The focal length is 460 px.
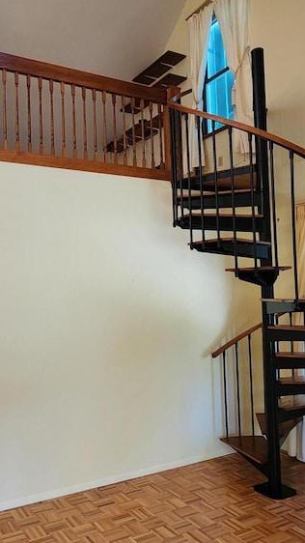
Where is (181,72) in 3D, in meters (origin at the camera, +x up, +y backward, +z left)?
(2.43, -5.81, -0.33)

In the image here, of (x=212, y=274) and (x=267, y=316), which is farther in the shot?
(x=212, y=274)

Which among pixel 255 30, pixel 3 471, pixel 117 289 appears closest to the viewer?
pixel 3 471

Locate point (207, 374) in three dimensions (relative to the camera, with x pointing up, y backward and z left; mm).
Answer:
(-918, -4142, -471)

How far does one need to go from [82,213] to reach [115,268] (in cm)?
51

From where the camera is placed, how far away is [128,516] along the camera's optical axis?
3.00 metres

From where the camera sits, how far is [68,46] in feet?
17.3

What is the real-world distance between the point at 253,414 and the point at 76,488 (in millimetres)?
1719

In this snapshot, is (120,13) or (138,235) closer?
(138,235)

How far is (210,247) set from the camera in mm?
3362

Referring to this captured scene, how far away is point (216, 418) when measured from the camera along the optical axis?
418 centimetres

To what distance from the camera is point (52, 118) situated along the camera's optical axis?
10.5 ft

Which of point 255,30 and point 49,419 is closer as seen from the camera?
point 49,419

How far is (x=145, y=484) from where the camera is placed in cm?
352

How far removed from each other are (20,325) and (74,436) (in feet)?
3.12

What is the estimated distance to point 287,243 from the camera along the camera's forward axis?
14.3ft

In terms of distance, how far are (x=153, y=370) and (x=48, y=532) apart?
148 centimetres

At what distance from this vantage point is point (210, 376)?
13.6 feet

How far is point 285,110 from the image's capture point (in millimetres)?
4201

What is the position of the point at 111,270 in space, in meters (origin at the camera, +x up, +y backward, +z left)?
(0.01, -3.65, 0.34)

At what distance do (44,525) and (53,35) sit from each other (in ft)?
15.9

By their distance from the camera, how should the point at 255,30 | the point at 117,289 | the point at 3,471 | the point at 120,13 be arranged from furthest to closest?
the point at 120,13 > the point at 255,30 > the point at 117,289 > the point at 3,471

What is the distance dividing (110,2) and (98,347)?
3872 mm
